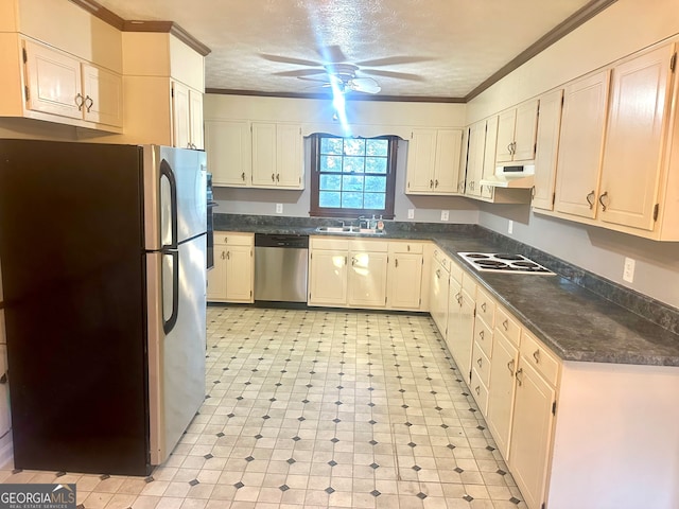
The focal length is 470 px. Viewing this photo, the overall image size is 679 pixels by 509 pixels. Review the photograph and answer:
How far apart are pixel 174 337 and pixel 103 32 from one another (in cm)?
191

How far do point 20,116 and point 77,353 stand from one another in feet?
3.81

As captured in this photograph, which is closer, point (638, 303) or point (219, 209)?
point (638, 303)

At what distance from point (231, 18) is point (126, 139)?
106 centimetres

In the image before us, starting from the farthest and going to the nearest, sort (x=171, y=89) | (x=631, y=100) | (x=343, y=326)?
(x=343, y=326)
(x=171, y=89)
(x=631, y=100)

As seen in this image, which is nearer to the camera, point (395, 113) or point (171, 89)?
point (171, 89)

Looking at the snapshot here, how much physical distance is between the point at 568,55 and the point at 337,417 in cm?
258

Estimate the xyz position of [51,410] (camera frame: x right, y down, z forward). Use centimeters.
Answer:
(-145, 79, 235)

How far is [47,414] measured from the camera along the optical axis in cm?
235

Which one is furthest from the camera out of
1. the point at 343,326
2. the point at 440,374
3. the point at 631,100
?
the point at 343,326

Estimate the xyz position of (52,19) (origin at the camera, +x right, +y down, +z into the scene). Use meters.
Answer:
(-1.45, -1.19, 2.37)

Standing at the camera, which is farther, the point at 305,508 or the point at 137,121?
the point at 137,121

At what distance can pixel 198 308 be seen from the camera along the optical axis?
9.30ft

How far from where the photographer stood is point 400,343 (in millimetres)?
4418

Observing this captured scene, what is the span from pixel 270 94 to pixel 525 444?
14.1 ft

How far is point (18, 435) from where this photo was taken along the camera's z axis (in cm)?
237

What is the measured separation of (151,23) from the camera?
2.96 metres

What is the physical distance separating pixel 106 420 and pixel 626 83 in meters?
2.93

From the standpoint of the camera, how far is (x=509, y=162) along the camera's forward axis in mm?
3598

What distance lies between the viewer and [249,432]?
111 inches

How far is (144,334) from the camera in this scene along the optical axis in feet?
7.45

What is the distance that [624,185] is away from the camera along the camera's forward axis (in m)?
2.08

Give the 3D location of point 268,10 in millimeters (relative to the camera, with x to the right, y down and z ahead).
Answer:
(-400, -1387, 2654)
